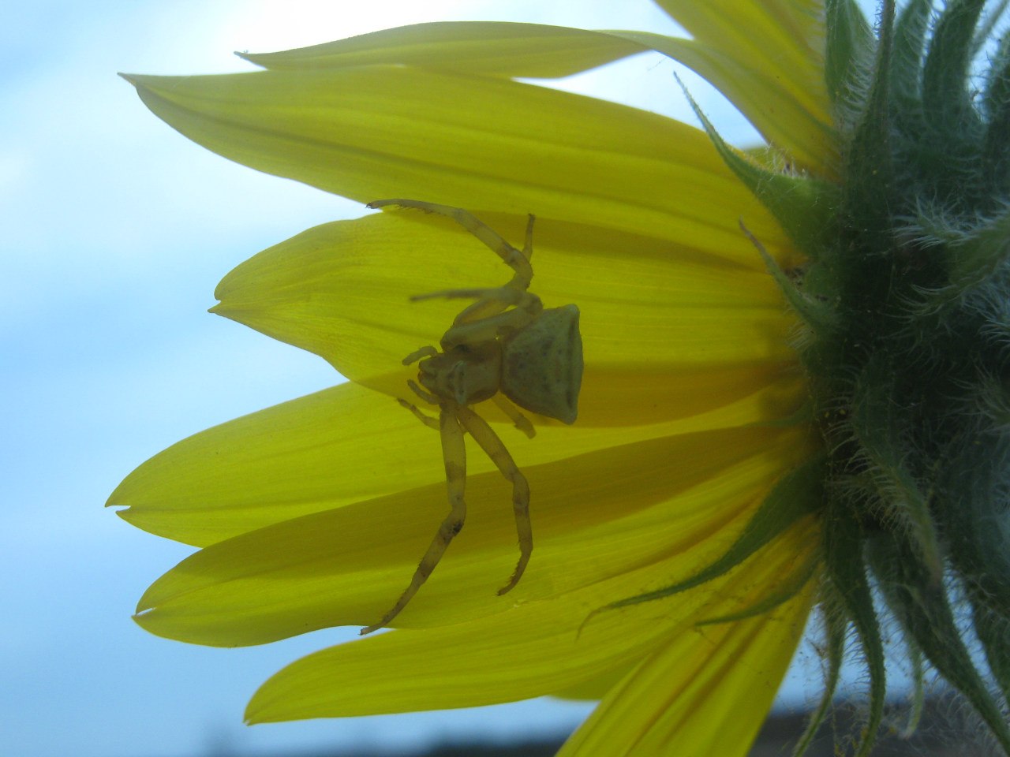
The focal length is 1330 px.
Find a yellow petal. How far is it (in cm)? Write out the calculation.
Pixel: (346, 460)
Edges: (114, 494), (795, 399)
Size in the image = sqrt((795 - 114)^2 + (494 - 399)^2) = 688 px
Actual size: about 4.1 cm
Depth = focal length * actual size / size in the image = 1330 * 4.1 / 688 = 7.9 cm
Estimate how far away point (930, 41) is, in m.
0.071
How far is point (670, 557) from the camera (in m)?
0.077
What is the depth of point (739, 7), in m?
0.079
